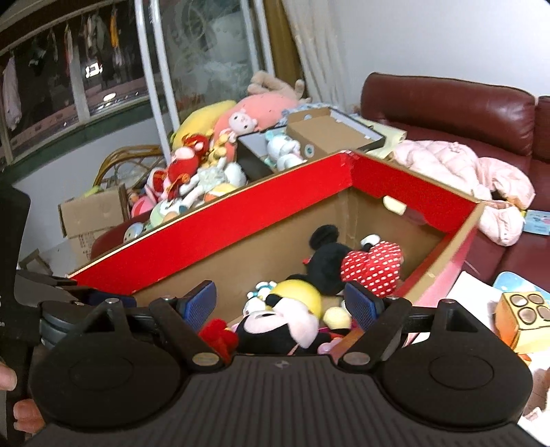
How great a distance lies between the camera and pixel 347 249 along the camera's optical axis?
1.511 ft

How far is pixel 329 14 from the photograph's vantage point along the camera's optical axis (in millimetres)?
1295

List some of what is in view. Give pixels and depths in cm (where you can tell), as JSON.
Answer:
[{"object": "window", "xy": [69, 78]}, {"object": "leather sofa", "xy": [446, 99], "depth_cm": 87.3}]

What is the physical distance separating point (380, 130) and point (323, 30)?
942 millimetres

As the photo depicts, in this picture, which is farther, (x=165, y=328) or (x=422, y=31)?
(x=422, y=31)

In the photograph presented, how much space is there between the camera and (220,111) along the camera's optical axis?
1183mm

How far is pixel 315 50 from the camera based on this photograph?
4.423ft

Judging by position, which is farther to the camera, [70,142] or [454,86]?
[70,142]

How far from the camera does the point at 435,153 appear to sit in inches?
32.41

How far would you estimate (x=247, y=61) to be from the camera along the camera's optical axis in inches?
60.81

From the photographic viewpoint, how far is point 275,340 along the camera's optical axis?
0.288 metres

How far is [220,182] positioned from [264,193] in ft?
1.656

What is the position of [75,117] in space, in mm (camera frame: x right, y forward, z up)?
(-2055, 1779, 1041)

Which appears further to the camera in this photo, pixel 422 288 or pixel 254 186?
pixel 254 186

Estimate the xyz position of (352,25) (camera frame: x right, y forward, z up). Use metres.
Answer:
(0.460, 1.268, 1.283)

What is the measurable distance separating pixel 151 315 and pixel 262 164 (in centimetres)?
76.5

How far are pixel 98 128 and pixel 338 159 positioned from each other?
104.69 inches

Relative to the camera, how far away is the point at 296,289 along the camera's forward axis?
423 millimetres
